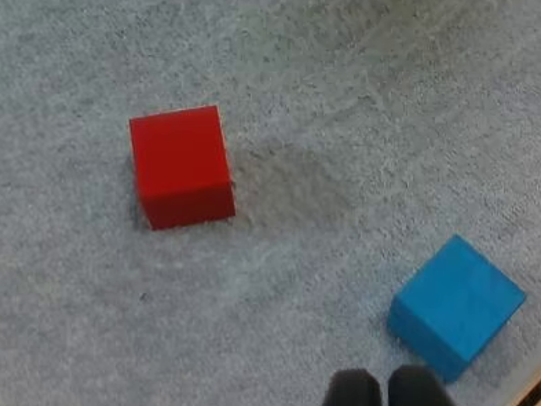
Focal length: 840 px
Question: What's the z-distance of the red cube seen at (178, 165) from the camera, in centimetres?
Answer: ~36.3 centimetres

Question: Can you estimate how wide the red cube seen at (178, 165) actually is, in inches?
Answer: ~1.5 inches

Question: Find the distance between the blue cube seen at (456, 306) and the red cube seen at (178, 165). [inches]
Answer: ~5.2 inches

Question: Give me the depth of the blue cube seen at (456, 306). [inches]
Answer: ~13.3 inches

